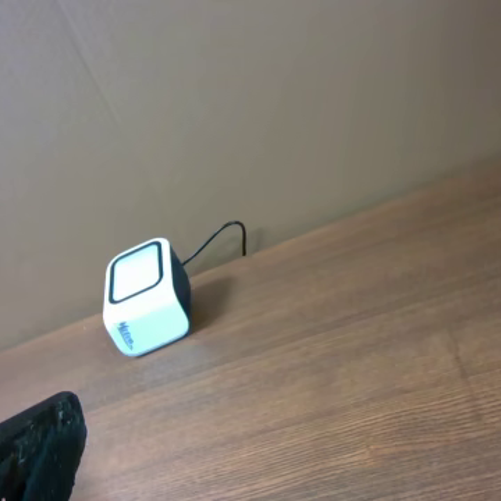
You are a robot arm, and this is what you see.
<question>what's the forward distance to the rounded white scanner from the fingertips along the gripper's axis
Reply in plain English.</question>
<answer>Around 35.6 centimeters forward.</answer>
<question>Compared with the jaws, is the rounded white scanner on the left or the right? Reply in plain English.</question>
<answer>My answer: left.</answer>
